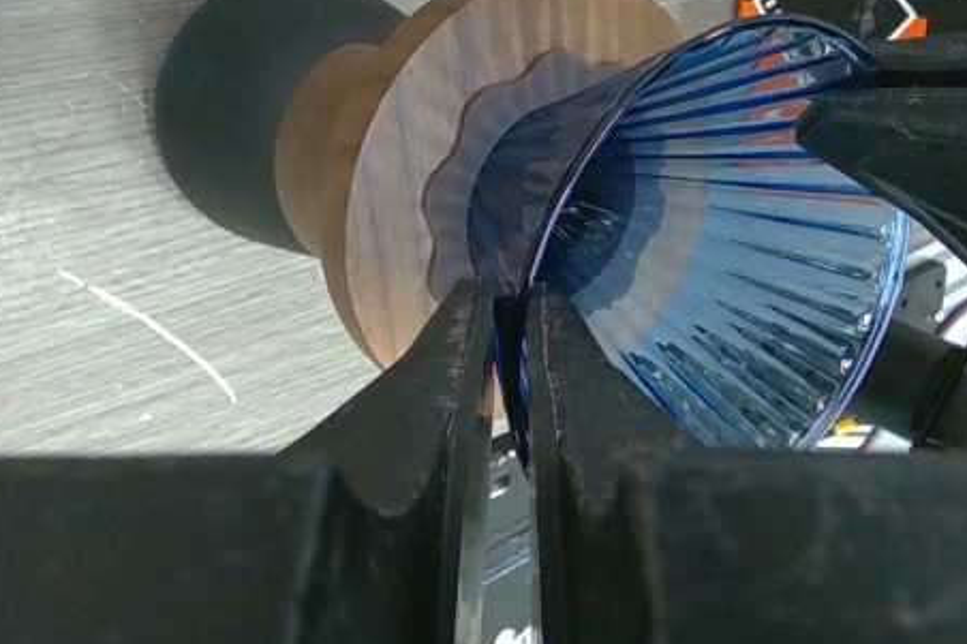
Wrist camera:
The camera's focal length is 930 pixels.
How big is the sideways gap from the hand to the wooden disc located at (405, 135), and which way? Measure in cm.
1.8 left
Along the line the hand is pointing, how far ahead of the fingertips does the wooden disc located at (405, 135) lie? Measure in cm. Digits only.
3.5
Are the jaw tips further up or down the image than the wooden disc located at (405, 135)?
down
